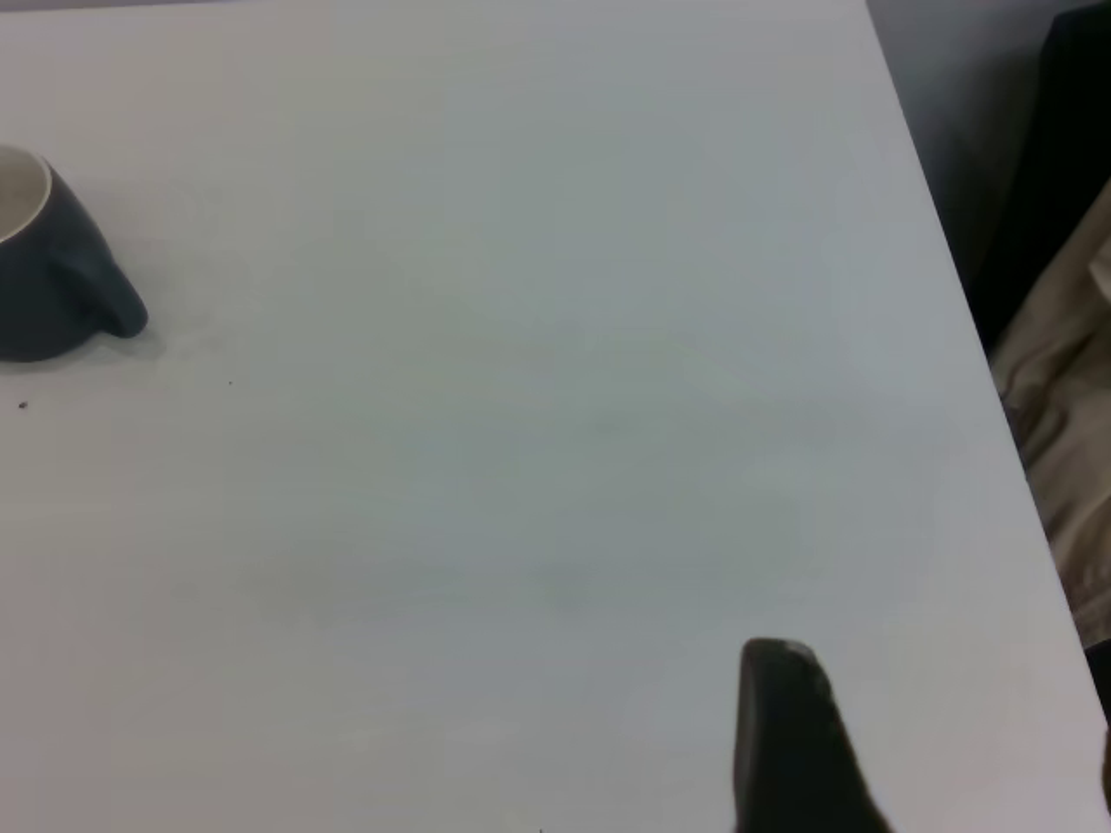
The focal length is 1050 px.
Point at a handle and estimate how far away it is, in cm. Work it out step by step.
Location: (106, 287)
Edges: (87, 299), (122, 273)
Size in pixels = √((122 - 87)² + (299 - 273)²) = 44 px
Actual size ≈ 2.4 cm
Distance = focal length × actual size / size in pixels = 1050 × 2.4 / 44 = 57.3 cm
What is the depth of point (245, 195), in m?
0.655
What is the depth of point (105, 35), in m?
0.740
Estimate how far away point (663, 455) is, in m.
0.550
